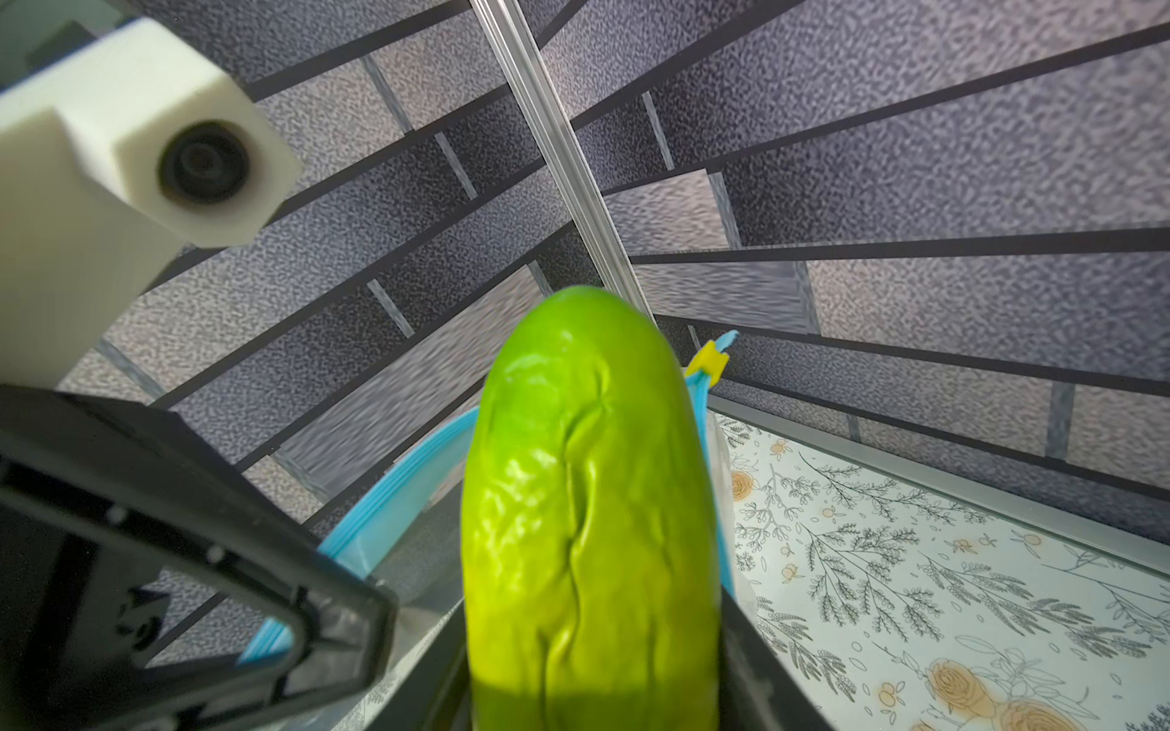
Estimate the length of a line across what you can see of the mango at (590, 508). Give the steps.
Actual size ~ 4.5 cm
Edges: (462, 508), (713, 508)
Size in pixels = 713 - 462 = 251 px
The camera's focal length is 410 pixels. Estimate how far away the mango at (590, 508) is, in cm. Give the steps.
Depth = focal length * actual size / size in pixels = 410 * 4.5 / 251 = 7.4 cm
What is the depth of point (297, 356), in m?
0.43
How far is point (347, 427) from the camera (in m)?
0.47
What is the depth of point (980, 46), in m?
0.23
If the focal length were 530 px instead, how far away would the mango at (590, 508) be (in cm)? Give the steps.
Depth = focal length * actual size / size in pixels = 530 * 4.5 / 251 = 9.5 cm
